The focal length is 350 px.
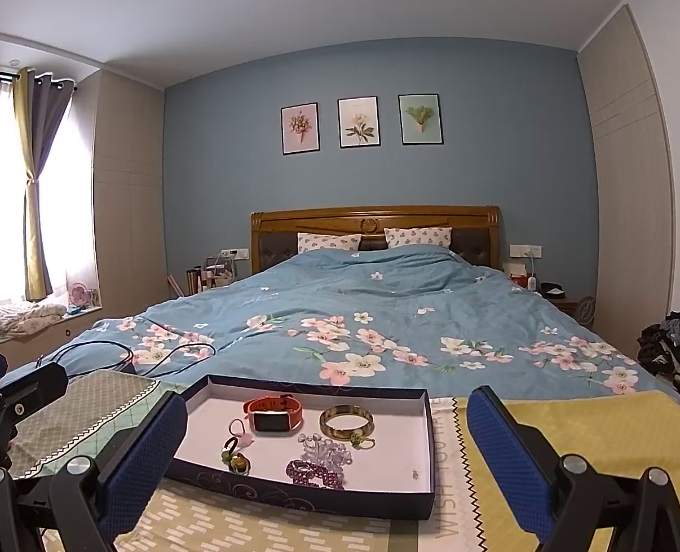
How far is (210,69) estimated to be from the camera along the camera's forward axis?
8.226 feet

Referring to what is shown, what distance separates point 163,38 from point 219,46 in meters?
0.47

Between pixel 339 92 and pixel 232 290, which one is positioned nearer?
pixel 232 290

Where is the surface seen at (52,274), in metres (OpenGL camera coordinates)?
(-2.177, 0.054, -1.962)

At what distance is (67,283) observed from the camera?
7.146 ft

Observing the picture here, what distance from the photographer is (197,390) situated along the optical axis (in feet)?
1.38

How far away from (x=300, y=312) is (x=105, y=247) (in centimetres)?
202.6

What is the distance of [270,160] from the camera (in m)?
2.58

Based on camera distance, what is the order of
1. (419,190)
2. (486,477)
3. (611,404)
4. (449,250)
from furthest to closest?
1. (419,190)
2. (449,250)
3. (611,404)
4. (486,477)

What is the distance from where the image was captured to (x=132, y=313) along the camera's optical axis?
2.46 m

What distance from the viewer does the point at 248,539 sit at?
0.20m

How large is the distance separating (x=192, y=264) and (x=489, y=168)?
2.53 metres

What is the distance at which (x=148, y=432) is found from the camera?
2.96 inches

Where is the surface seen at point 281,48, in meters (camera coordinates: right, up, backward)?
(-0.451, 1.856, -2.340)

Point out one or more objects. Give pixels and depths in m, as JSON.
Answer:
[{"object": "purple beads", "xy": [315, 474], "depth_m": 0.289}, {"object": "bed", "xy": [379, 313], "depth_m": 1.115}]

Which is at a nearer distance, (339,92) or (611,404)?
(611,404)

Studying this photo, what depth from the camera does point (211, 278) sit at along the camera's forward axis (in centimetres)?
260.5

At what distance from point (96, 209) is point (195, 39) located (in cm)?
147.1
